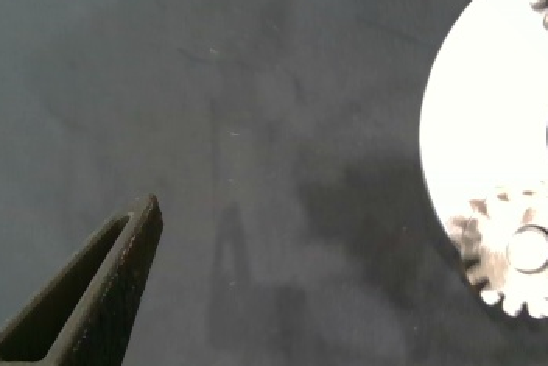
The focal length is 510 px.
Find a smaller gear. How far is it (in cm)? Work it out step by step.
Location: (498, 234)
Edges: (506, 190), (515, 314)
Size in the image = sqrt((515 - 506)^2 + (314 - 190)^2) = 124 px
Physical size: about 4.3 cm
Depth = focal length * physical size / size in the image = 510 * 4.3 / 124 = 17.7 cm
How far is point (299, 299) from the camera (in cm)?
19.6
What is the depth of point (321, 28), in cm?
18.5
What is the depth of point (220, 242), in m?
0.196
